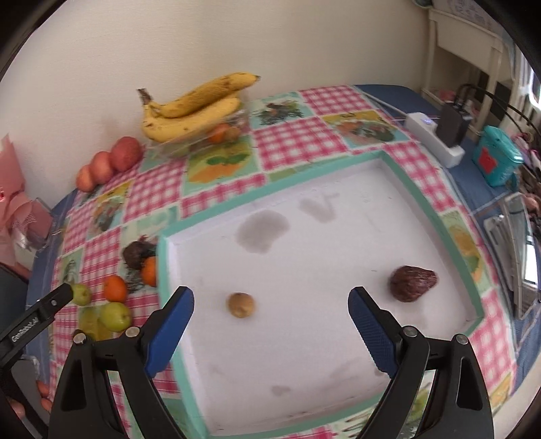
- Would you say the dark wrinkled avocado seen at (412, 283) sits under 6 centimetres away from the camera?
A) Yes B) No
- B)
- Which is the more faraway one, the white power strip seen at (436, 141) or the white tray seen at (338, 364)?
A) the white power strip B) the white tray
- A)
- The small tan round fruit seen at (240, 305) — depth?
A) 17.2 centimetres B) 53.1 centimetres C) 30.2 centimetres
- A)
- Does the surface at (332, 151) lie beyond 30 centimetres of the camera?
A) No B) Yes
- A)
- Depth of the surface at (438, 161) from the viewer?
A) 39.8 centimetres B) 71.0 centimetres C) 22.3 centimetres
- C)
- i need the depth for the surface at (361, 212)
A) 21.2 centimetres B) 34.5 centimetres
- A)
